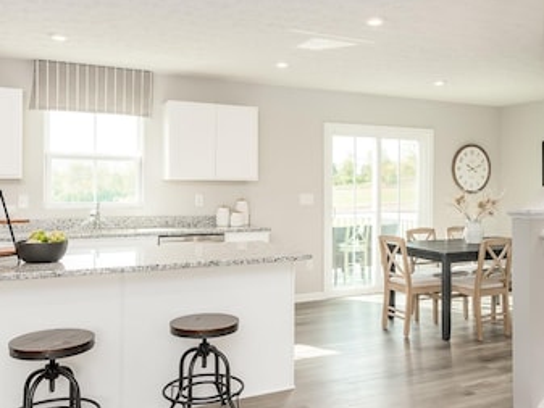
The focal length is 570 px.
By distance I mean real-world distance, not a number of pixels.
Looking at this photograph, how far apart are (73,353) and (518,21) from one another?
351 cm

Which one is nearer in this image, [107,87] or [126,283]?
[126,283]

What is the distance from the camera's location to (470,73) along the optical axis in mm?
5628

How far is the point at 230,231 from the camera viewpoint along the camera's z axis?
5898 mm

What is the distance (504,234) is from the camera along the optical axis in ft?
25.3

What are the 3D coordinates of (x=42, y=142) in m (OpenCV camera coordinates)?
(-2.13, -0.58, 5.59)

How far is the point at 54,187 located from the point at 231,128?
179 cm

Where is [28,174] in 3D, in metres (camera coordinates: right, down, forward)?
(-2.24, -0.28, 5.54)

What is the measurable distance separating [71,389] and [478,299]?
3394mm

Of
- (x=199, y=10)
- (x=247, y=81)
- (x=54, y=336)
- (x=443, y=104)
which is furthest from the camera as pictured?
(x=443, y=104)

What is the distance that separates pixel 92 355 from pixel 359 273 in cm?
432

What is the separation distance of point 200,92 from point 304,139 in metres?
1.30

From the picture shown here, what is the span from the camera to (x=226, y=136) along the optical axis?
19.6 ft

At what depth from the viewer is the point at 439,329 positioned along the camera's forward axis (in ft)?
17.1

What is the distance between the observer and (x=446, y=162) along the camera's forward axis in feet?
24.5

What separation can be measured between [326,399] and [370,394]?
0.29 m

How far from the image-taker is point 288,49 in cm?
479

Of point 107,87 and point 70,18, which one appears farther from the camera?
point 107,87

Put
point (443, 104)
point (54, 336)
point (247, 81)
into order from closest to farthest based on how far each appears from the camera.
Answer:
point (54, 336), point (247, 81), point (443, 104)

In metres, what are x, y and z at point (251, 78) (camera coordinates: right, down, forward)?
(-0.21, -1.34, 6.10)

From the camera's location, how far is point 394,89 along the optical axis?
6.60m

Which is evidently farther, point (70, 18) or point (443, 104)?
point (443, 104)

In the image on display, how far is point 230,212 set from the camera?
247 inches
